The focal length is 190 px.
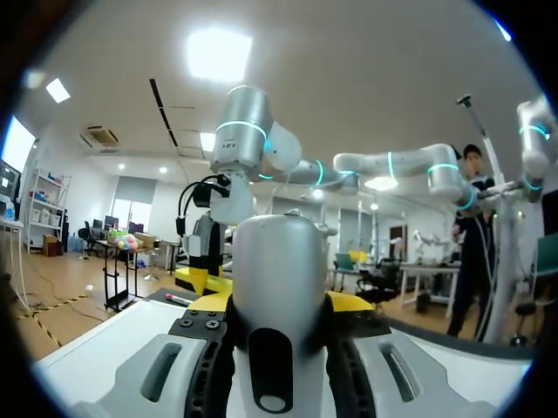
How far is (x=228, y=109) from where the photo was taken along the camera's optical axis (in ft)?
0.969

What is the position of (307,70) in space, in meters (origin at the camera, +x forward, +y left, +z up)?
(1.465, -0.247, 1.505)

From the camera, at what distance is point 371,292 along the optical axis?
6.663 ft

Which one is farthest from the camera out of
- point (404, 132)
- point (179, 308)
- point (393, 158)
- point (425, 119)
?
point (404, 132)

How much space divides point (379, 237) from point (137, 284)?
606.4 cm

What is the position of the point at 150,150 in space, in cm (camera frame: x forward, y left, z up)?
(303.6, 285.9, 140.2)

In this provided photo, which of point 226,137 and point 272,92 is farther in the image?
point 272,92

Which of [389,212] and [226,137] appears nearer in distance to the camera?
[226,137]

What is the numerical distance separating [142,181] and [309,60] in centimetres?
537.5

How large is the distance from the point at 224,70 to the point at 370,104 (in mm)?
1741

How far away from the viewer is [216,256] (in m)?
0.299

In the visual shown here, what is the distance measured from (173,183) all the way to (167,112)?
311.5 cm

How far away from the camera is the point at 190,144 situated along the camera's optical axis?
9.777 ft

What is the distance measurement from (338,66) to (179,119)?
2336mm

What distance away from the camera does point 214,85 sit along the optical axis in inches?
65.66

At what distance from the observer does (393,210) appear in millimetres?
5108

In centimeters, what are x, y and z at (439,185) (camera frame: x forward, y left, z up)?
(42.3, -49.5, 9.6)

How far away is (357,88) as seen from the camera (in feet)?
5.248

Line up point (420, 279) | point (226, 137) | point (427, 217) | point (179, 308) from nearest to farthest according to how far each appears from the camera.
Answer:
point (226, 137) → point (179, 308) → point (420, 279) → point (427, 217)

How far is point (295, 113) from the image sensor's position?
220.3 cm

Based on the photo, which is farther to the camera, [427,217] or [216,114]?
[427,217]

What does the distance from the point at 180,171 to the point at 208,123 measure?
2142mm

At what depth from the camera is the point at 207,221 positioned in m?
0.276
